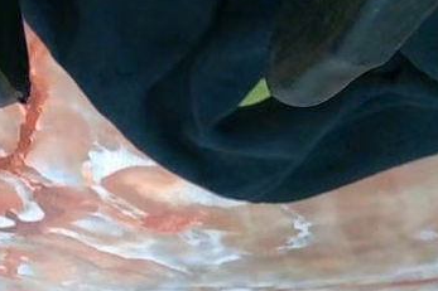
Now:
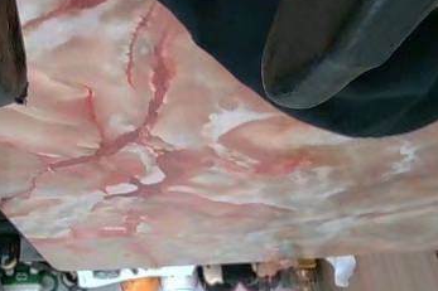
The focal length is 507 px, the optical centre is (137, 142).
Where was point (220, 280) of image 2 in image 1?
out of view
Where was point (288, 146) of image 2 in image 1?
[177, 201]
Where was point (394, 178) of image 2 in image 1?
[289, 253]
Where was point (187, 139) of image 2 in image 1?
[66, 176]
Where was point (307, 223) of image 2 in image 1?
[202, 289]
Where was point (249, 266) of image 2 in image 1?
out of view
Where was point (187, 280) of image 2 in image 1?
out of view
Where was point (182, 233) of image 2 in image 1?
[69, 282]
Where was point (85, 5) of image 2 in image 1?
out of view
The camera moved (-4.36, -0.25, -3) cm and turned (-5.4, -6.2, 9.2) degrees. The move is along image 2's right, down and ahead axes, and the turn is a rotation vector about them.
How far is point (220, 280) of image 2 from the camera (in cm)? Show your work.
Same point in image 1: out of view, so can't triangulate
Depth by eye ≈ 130.6 cm
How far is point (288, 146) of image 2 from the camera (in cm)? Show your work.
Same point in image 1: (177, 201)
Lens distortion: small
Without the rotation = (177, 201) rotated by (5.4, 6.2, -9.2) degrees = (238, 142)
Shift in x = 238 - 288 = -50 px
Pixels from centre = 238 - 137 = 101 px
Depth = (focal length · move right - pixels from centre · move ahead) / shift = (507 · (-4.36) - 101 · (-3)) / (-50) = (-2210.52 - (-303)) / (-50) = -1907.52 / (-50) = 38.2 cm
